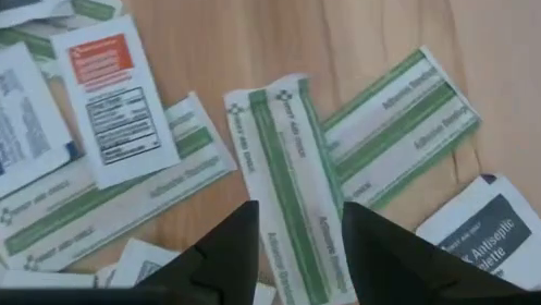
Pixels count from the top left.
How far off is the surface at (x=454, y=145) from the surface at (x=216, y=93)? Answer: Approx. 3.8 inches.
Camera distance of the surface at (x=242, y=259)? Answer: Approx. 2.9 inches.
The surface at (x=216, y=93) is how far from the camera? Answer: Approx. 5.4 inches.
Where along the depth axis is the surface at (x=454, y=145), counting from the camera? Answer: Approx. 5.6 inches.
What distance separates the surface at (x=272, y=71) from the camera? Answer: Approx. 5.5 inches.
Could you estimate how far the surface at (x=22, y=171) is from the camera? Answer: Approx. 5.1 inches.
